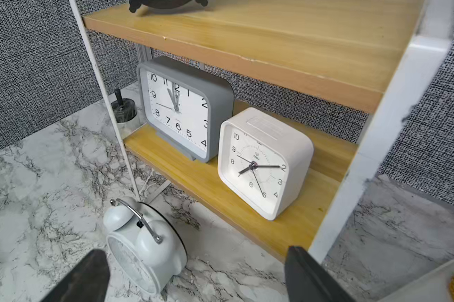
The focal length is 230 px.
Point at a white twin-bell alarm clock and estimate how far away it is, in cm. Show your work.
Location: (145, 243)
Edges: (109, 208), (173, 275)
Apparent size = √((173 - 109)² + (275 - 208)²) = 93 px
Actual size ≈ 12.1 cm
Distance from the camera = focal length × actual size / apparent size = 230 × 12.1 / 93 = 29.9 cm
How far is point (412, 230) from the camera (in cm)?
39.6
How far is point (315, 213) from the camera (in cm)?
25.6
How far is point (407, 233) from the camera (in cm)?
39.2
